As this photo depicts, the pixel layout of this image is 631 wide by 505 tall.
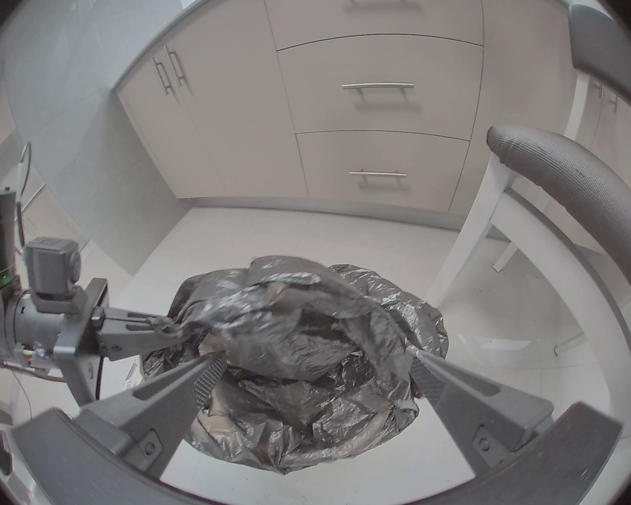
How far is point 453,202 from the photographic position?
18.82 inches

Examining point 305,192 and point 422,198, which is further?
point 305,192

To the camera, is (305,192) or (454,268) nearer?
(454,268)

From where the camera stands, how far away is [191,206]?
101.2 cm

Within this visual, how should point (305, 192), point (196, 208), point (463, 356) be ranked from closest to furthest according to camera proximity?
point (463, 356), point (305, 192), point (196, 208)

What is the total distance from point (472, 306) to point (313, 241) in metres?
0.54

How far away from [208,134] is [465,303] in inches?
38.02

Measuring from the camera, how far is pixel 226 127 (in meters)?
0.51

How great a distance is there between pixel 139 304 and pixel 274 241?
0.64 meters

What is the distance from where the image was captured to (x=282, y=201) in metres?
0.78

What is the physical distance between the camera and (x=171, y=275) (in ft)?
2.22

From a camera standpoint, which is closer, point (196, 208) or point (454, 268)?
point (454, 268)

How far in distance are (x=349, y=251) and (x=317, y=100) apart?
0.44m

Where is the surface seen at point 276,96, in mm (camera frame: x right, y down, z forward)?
(-99, -406, 410)

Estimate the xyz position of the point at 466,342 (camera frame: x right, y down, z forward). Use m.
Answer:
(0.381, 0.222, 0.374)

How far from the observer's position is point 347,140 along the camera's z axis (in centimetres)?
45.9

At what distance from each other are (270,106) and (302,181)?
0.25 metres

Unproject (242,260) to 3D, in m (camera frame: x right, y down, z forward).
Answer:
(-0.267, 0.027, 0.669)

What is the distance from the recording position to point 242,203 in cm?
87.2

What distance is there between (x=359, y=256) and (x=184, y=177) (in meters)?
0.85

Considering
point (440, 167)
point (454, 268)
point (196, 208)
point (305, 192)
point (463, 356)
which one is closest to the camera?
point (454, 268)

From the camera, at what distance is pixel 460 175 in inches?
16.33

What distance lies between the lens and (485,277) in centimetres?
46.9
